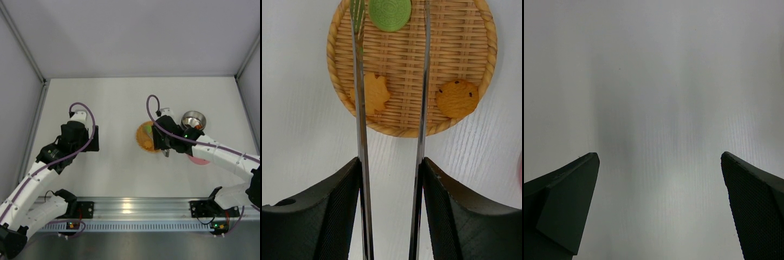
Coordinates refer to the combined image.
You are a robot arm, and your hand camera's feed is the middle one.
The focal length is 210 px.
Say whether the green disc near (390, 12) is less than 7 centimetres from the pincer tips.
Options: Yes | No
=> No
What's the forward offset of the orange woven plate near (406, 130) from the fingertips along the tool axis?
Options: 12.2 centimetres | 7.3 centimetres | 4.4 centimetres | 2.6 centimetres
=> 7.3 centimetres
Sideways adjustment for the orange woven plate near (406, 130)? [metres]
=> 0.016 metres to the right.
